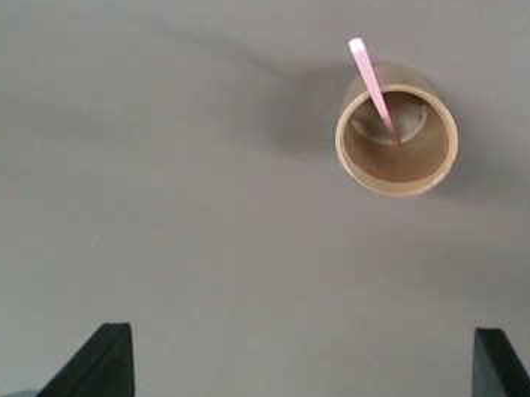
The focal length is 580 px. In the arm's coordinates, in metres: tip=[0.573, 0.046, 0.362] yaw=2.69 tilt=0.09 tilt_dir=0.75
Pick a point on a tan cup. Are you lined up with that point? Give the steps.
Tan cup: pixel (407, 168)
Spot straight below the gripper: (338, 147)
Error right in the picture: about 0.052 m
Error up in the picture: about -0.026 m
Picture right, in the arm's axes = (cos(yaw), sin(yaw)) = (cos(2.69), sin(2.69)) = (-0.900, 0.436)
Picture up, in the arm's axes = (-sin(yaw), cos(yaw)) = (-0.436, -0.900)
Move = error right * picture right + error up * picture up = 0.052 * (-0.900, 0.436) + (-0.026) * (-0.436, -0.900) = (-0.035, 0.046) m
Target = tip + move = (0.573, 0.046) + (-0.035, 0.046) = (0.538, 0.092) m
Length of the move = sqrt((-0.035)^2 + 0.046^2) = 0.058 m
Lined up (within 0.02 m)? 0.058 >= 0.02, so no
